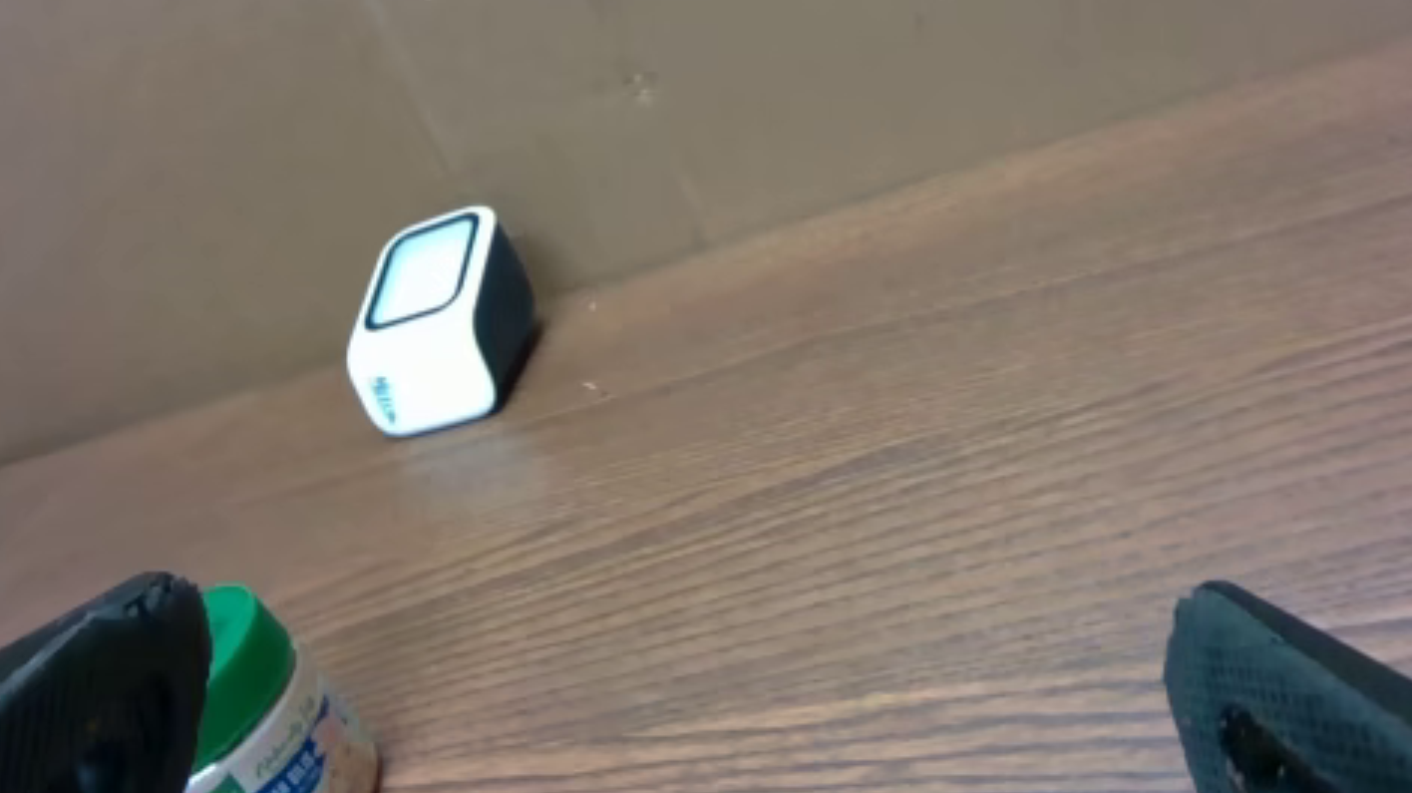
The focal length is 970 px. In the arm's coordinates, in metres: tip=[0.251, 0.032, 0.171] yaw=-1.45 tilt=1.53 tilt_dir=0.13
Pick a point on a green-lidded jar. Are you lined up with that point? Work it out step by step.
Green-lidded jar: at (282, 755)
Spot straight below the gripper: below the picture
Error right in the picture ≈ -0.205 m
Error up in the picture ≈ 0.137 m
Picture right, in the arm's axes = (cos(yaw), sin(yaw)) = (cos(-1.45), sin(-1.45)) = (0.121, -0.993)
Picture up, in the arm's axes = (-sin(yaw), cos(yaw)) = (0.993, 0.121)
Move = error right × picture right + error up × picture up = -0.205 × (0.121, -0.993) + 0.137 × (0.993, 0.121) = (0.111, 0.220) m
New position = tip + move = (0.251, 0.032) + (0.111, 0.220) = (0.362, 0.252) m
Length of the move = √(0.111² + 0.220²) = 0.246 m
Lined up (within 0.02 m)? 0.246 ≥ 0.02, so no
